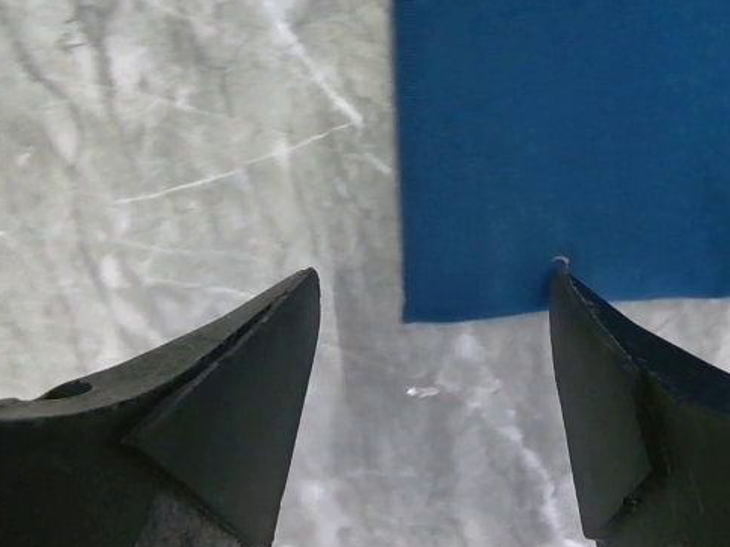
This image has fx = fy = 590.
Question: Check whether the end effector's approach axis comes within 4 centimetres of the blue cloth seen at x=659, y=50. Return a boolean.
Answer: False

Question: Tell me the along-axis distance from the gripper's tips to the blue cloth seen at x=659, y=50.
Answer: Approximately 4.5 centimetres.

